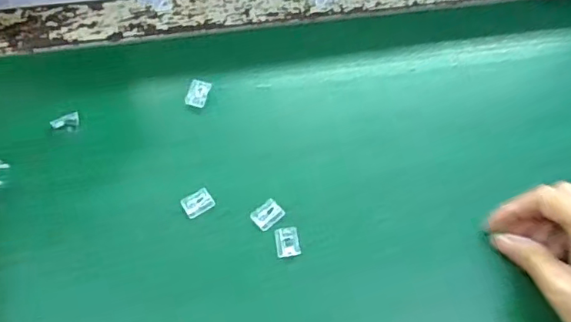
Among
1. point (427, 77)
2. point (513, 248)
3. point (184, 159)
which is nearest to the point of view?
point (513, 248)

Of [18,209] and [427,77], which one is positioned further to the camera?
[427,77]

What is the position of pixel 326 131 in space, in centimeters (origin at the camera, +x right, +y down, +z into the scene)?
(3.2, -2.3, 41.9)

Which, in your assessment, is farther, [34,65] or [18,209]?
[34,65]

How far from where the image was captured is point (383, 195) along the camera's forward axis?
40.6 cm

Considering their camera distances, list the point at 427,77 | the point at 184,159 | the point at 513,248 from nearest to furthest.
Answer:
the point at 513,248, the point at 184,159, the point at 427,77

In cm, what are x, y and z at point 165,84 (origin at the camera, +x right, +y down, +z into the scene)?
(-9.5, -6.1, 42.8)

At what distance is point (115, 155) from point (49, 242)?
0.256 feet

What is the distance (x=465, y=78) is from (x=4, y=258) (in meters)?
0.37

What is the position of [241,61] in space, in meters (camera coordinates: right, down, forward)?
(-0.036, -0.081, 0.438)

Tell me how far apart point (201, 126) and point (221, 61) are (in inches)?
2.42

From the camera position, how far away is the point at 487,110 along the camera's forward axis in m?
0.43

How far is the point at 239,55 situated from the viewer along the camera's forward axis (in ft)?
1.45

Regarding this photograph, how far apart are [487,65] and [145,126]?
0.921 ft

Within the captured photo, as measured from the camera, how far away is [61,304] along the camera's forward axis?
343 millimetres

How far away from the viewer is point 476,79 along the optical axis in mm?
439

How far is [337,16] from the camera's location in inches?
18.28

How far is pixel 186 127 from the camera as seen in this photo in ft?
1.36

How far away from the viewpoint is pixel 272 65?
1.437 feet

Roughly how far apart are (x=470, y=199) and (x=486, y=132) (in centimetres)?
5.9

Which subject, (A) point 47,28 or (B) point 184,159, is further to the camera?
(A) point 47,28

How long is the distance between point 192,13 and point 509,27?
277 mm

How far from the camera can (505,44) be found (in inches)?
18.03
